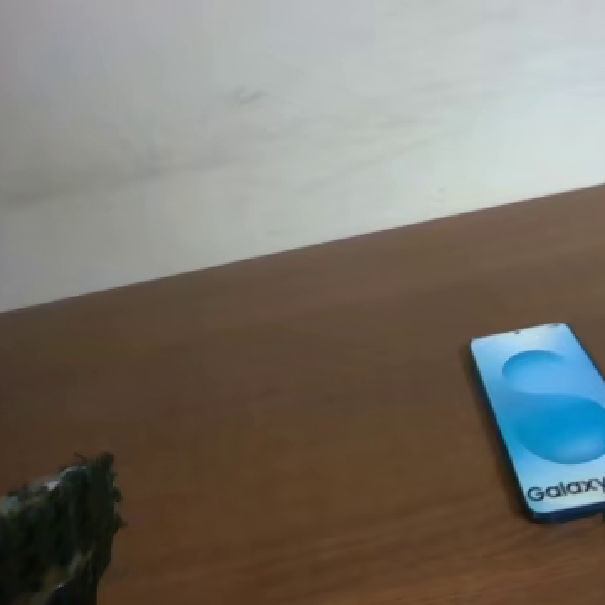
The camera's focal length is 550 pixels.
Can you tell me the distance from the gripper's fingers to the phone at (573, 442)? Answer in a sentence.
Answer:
The gap from the gripper tips to the phone at (573, 442) is around 24.4 centimeters.
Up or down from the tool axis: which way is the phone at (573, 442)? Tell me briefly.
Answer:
You'd move down.
